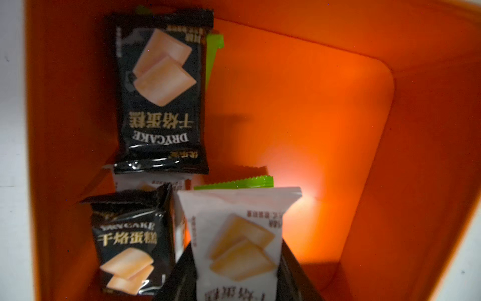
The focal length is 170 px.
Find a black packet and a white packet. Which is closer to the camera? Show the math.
Black packet: at (131, 220), depth ~ 9.2 cm
White packet: at (234, 218), depth ~ 6.8 cm
Depths: 6.8 < 9.2
Closer to the camera: white packet
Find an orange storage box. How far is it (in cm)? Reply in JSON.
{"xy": [343, 103], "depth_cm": 12.0}
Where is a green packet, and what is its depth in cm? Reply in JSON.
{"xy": [263, 181], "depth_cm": 11.5}
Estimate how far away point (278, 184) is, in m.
0.129
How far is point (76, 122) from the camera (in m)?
0.080
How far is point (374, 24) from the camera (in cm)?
8.2
